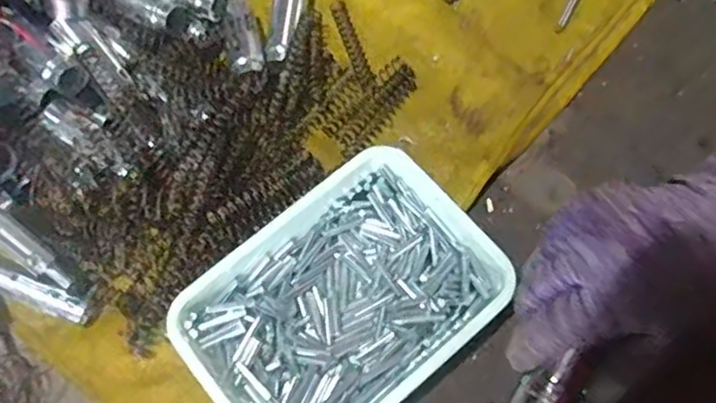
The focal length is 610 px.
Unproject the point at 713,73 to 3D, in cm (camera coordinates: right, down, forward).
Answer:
(25.6, -9.2, 42.6)

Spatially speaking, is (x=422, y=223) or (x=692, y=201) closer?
(x=692, y=201)

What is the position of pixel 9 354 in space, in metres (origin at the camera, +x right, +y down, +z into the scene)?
(-0.215, 0.095, 0.392)

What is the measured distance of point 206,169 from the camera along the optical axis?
0.405 m

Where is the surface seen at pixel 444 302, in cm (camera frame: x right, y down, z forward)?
(5.3, 6.2, 36.8)

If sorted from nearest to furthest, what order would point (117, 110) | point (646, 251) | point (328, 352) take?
1. point (646, 251)
2. point (328, 352)
3. point (117, 110)

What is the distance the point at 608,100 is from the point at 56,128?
37.1 centimetres

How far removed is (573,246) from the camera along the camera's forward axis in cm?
27.4

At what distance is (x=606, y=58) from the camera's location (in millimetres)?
439

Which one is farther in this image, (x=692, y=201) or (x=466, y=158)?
(x=466, y=158)

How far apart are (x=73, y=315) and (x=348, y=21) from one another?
0.276 m

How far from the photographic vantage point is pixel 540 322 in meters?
0.273

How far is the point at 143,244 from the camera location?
1.290ft

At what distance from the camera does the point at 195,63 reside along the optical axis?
42.1 cm

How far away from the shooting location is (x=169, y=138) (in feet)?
1.339

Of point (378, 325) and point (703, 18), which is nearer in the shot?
point (378, 325)

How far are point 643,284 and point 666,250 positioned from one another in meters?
0.018

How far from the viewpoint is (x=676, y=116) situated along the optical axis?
425 mm

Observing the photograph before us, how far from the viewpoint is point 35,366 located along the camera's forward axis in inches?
15.25

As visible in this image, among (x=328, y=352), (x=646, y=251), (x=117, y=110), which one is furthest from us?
(x=117, y=110)

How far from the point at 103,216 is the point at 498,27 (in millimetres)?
306

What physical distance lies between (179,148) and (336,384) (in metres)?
0.182

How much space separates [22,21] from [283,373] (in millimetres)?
277
